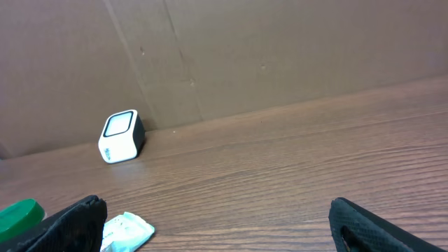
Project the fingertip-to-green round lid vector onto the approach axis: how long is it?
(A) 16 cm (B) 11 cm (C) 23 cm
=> A
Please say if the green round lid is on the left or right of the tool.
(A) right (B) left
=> B
